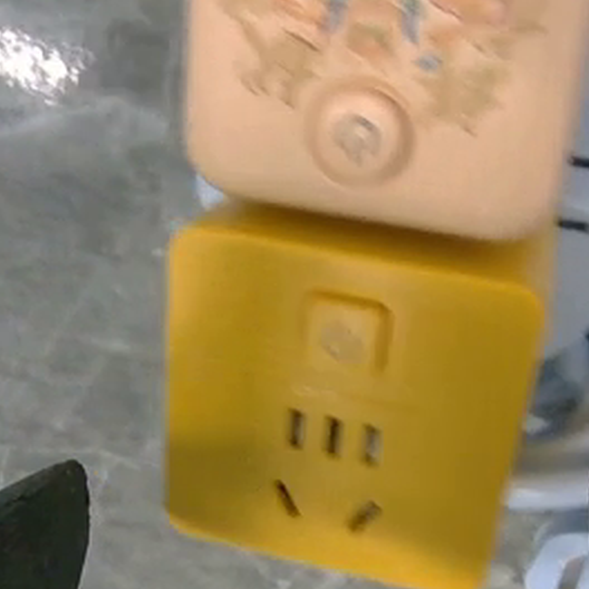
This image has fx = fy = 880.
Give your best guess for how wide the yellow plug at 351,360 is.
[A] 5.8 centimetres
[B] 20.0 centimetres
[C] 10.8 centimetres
[A]
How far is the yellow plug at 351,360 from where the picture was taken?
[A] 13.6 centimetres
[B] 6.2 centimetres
[A]
